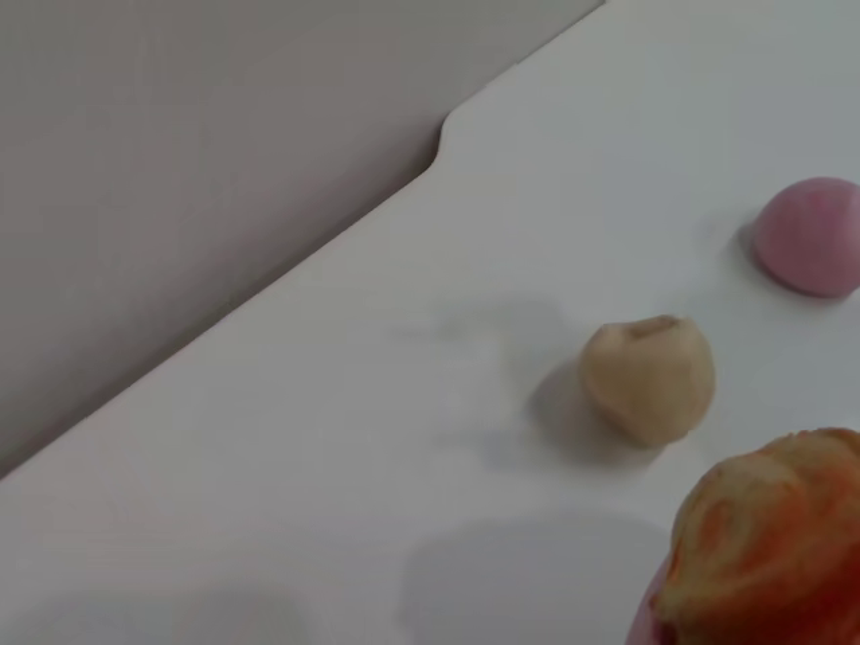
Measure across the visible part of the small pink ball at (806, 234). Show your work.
Physical size ≈ 5.8 cm
Endpoints: (806, 180), (806, 292)
Apparent size = 292 - 180 = 112 px
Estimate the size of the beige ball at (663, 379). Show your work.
Physical size ≈ 5.3 cm
Endpoints: (586, 392), (713, 372)
Apparent size = √((713 - 586)² + (392 - 372)²) = 129 px
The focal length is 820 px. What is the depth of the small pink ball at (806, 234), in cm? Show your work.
Distance = focal length × physical size / apparent size = 820 × 5.8 / 112 = 42.5 cm
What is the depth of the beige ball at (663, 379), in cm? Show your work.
Distance = focal length × physical size / apparent size = 820 × 5.3 / 129 = 33.7 cm
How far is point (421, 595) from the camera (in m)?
0.316
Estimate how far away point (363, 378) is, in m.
0.377
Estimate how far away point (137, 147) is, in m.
0.321
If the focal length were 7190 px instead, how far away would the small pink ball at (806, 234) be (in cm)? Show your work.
Distance = focal length × physical size / apparent size = 7190 × 5.8 / 112 = 372.3 cm
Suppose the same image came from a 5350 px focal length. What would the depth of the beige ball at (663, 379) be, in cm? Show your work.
Distance = focal length × physical size / apparent size = 5350 × 5.3 / 129 = 219.8 cm
